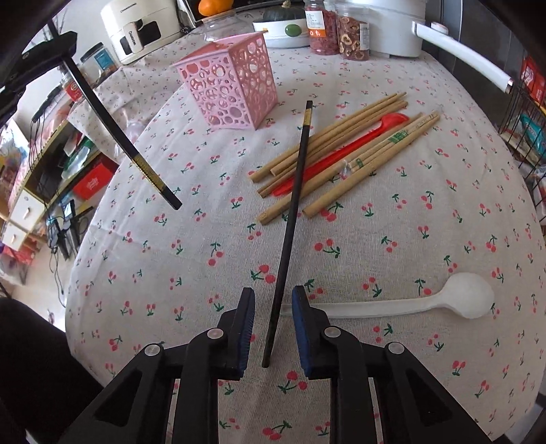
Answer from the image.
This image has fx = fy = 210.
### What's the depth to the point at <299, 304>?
About 10.0cm

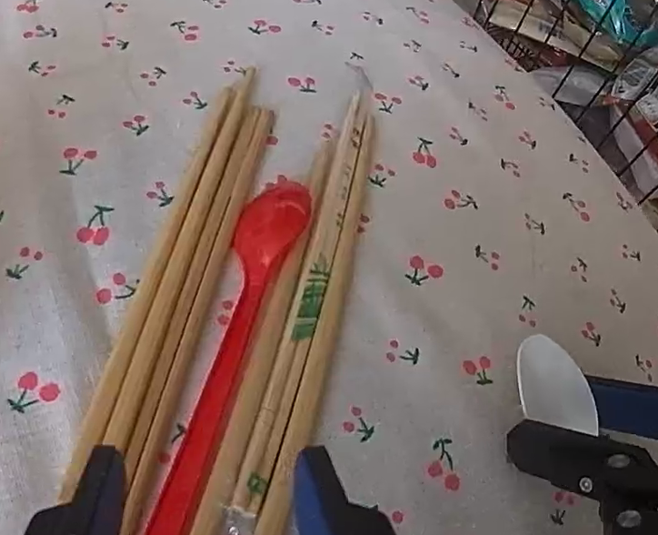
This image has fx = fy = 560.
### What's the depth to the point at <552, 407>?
About 19.5cm

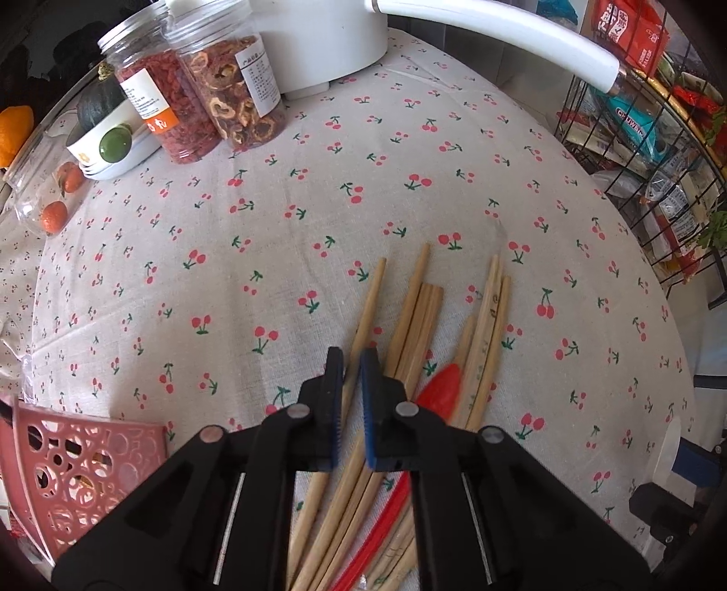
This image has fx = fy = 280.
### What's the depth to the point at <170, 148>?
About 18.0cm

